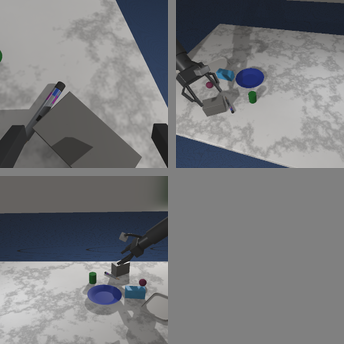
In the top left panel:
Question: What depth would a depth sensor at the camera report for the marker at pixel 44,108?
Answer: 21.3 centimeters or so.

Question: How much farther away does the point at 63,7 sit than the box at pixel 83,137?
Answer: by 15.7 centimeters

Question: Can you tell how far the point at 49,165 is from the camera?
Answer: The point at 49,165 sits about 19.9 centimeters away.

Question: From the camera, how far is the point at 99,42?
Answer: Close to 28.4 centimeters.

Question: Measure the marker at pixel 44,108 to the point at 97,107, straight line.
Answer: ~7.6 centimeters

